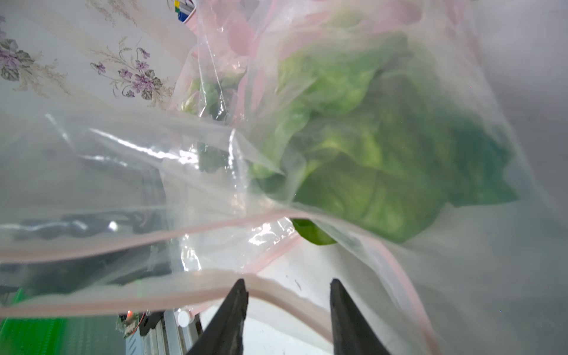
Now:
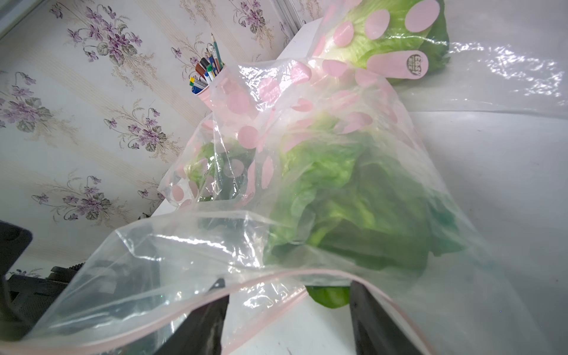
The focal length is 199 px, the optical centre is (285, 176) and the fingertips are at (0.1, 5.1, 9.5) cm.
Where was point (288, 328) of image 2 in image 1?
[296, 260]
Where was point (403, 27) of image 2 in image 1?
out of view
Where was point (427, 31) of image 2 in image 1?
out of view
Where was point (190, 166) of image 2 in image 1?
[183, 103]
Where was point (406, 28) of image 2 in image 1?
out of view
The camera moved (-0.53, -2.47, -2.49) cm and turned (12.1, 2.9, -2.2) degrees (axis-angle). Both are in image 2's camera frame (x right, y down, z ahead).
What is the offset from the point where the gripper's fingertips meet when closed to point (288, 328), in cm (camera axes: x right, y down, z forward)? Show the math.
In image 1: (296, 260)
Lens distortion: small, but non-square pixels can throw off triangulation
Estimated depth ≈ 18.6 cm
Right of the camera ≈ 0.2 cm
Down from the camera ≈ 13.3 cm
From the fingertips = (right, down, depth) − fingertips = (0.2, 13.3, 18.6) − (0.1, 5.1, 9.5) = (0.1, 8.2, 9.1) cm
Between the fingers? no
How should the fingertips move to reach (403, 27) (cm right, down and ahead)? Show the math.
In image 1: out of view, so can't triangulate
Estimated depth ≈ 19.2 cm
Right of the camera ≈ 11.3 cm
Down from the camera ≈ -13.4 cm
From the fingertips = (right, down, depth) − fingertips = (11.3, -13.4, 19.2) − (0.1, 5.1, 9.5) = (11.2, -18.5, 9.7) cm
Between the fingers? no
